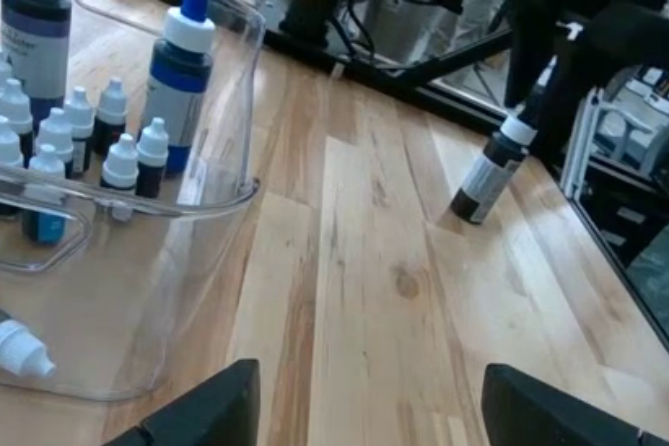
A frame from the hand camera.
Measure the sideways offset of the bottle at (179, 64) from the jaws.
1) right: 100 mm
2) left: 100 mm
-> 2) left: 100 mm
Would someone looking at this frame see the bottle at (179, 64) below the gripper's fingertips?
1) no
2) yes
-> 1) no
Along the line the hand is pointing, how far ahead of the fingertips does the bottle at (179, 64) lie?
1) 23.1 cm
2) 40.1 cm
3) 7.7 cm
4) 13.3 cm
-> 1) 23.1 cm
